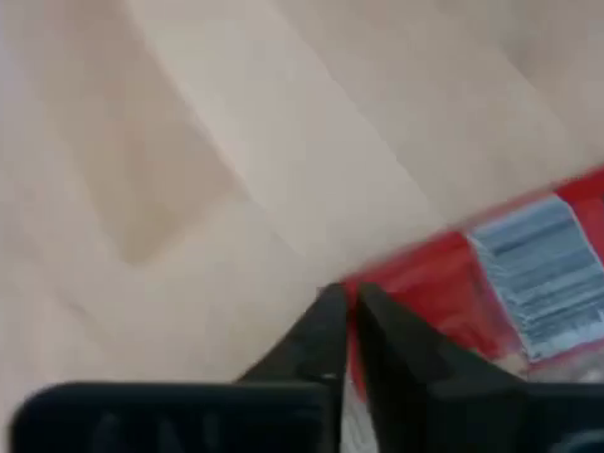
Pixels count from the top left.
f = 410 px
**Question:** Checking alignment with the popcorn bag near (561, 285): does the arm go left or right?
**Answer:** Right.

